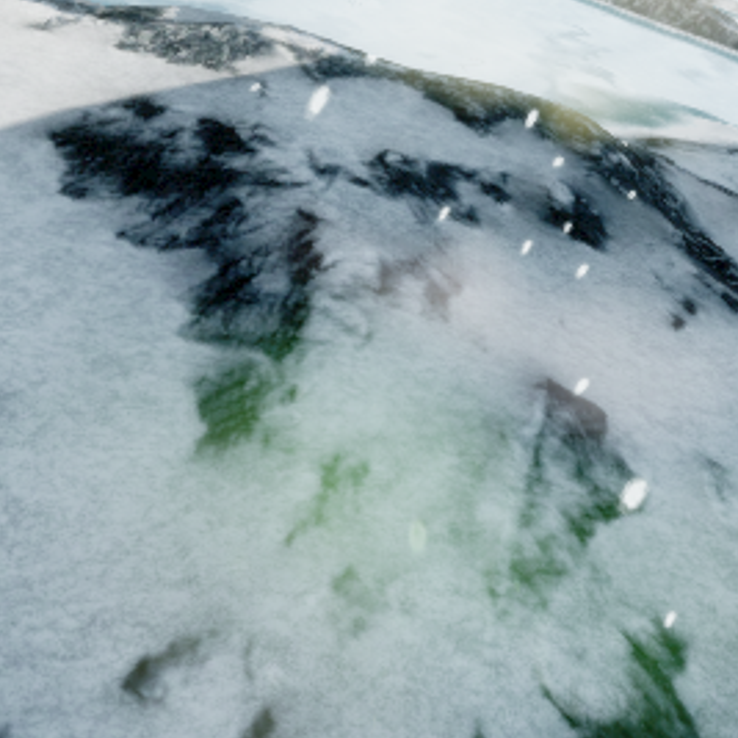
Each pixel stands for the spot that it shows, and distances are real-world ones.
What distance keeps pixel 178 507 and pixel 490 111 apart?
435 centimetres

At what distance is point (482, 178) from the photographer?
6050mm

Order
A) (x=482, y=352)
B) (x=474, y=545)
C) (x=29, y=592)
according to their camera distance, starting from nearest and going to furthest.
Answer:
(x=29, y=592)
(x=474, y=545)
(x=482, y=352)

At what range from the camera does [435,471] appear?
3.90 m

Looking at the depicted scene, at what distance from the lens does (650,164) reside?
27.0 feet

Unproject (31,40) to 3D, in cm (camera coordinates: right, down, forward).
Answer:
(-230, -229, 628)

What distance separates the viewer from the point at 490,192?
5.97 meters

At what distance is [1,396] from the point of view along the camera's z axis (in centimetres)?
399

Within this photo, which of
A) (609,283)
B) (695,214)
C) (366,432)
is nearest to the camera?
(366,432)

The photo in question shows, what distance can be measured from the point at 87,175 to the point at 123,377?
167cm

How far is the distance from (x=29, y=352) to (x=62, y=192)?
4.38 feet

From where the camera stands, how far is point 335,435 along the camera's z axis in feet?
13.2

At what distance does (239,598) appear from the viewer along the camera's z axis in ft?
11.1

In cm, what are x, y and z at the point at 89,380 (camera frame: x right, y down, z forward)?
(-115, 0, 414)

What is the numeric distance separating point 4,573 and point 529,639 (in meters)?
1.79

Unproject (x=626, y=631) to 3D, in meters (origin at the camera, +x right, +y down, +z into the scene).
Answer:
(1.00, 0.98, 3.52)

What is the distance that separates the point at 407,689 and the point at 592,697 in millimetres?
668

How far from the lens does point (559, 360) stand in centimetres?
484

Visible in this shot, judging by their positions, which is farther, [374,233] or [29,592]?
[374,233]

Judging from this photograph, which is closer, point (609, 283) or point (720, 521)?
point (720, 521)

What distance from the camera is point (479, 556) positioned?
3.63m

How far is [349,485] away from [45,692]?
1215 millimetres
